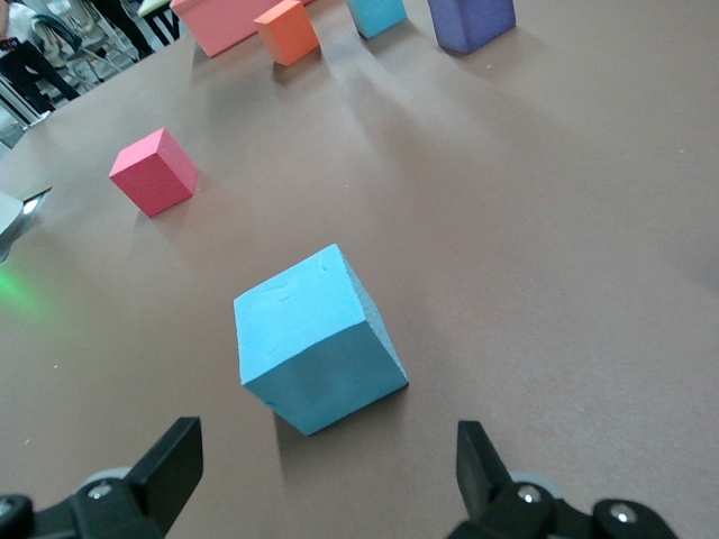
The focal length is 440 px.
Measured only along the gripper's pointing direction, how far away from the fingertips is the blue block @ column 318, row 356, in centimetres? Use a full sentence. To be level with the blue block @ column 318, row 356, the gripper must still advance 3.0 cm.
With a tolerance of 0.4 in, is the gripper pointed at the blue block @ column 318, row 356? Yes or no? no
